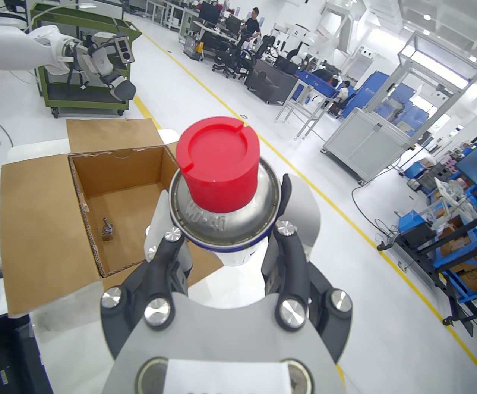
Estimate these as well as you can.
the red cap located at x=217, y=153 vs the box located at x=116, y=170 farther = box
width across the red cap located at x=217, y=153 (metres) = 0.033
